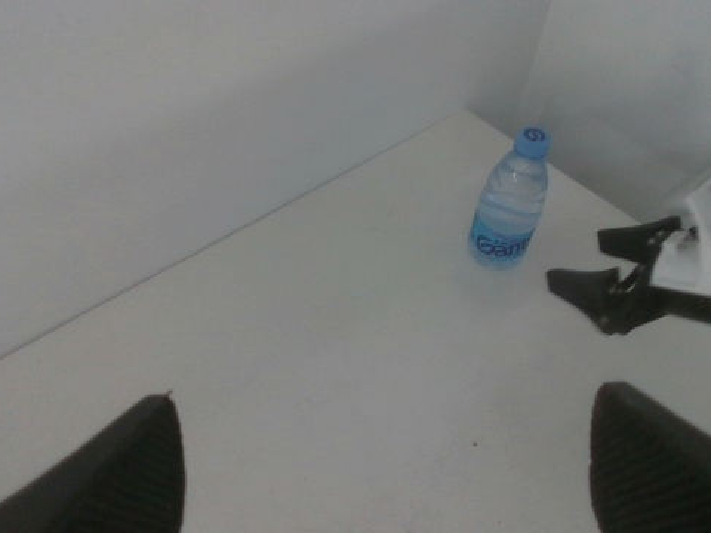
Q: What distance separates the spot at pixel (x=68, y=123) from the camera? No need to be exact.
A: 0.52 metres
Q: Estimate how far from the lens the spot at pixel (x=397, y=49) is. No need to be exact.
A: 0.75 metres
Q: Which one's nearer, the spot at pixel (x=468, y=36) or the spot at pixel (x=202, y=64)?
A: The spot at pixel (x=202, y=64)
Q: Please determine how far apart the spot at pixel (x=68, y=123) and the spot at pixel (x=397, y=49) are. No need to be exact.
A: 0.38 metres
Q: What's the distance from my viewpoint to the spot at pixel (x=525, y=194)? No need to be exact.
A: 0.65 metres
Q: What is the distance between the camera and the spot at pixel (x=329, y=89)? No need to be exact.
A: 0.71 metres
Q: Checking: how far is the spot at pixel (x=196, y=487) from my camera right now? No need to be exact.
A: 0.56 metres
Q: dist the spot at pixel (x=196, y=487) to the spot at pixel (x=525, y=194)? No need to be exact.
A: 0.40 metres
